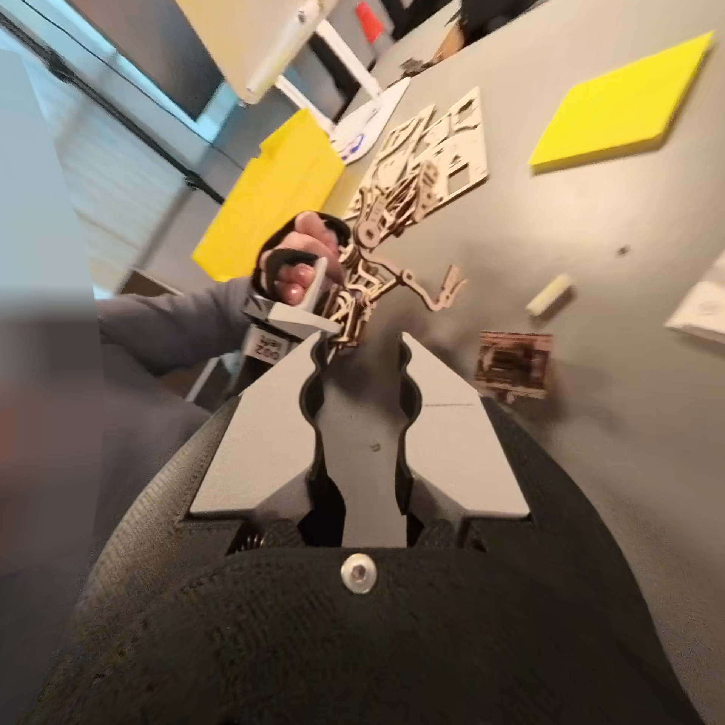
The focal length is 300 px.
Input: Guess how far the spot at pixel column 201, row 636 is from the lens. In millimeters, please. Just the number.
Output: 43
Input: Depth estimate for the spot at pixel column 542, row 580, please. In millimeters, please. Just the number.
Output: 52
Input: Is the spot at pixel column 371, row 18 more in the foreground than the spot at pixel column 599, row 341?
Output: no
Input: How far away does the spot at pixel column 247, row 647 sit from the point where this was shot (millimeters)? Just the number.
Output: 43
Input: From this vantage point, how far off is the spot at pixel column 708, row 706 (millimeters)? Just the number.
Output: 97
